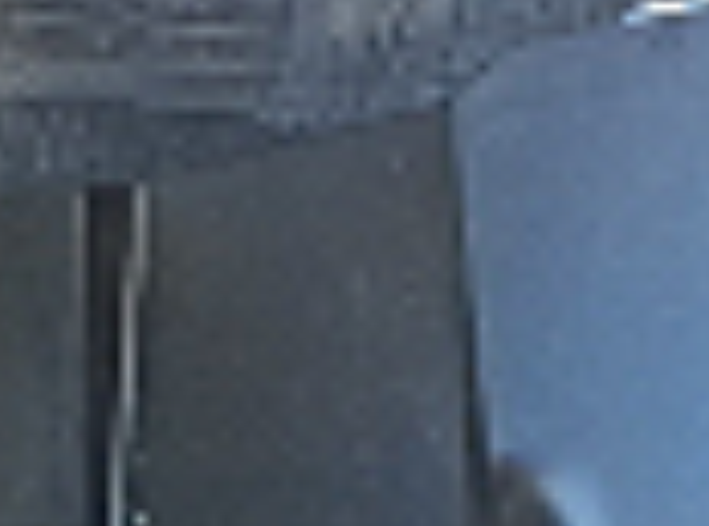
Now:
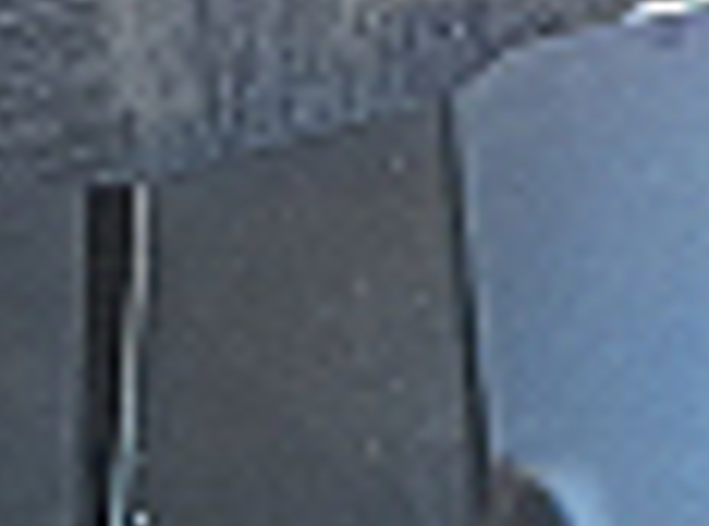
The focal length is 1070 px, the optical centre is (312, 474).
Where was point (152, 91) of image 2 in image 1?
out of view
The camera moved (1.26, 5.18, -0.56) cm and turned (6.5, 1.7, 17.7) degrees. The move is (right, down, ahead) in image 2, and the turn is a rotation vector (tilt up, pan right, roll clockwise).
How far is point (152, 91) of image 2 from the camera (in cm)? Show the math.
In image 1: out of view, so can't triangulate
Estimated depth ≈ 85.9 cm
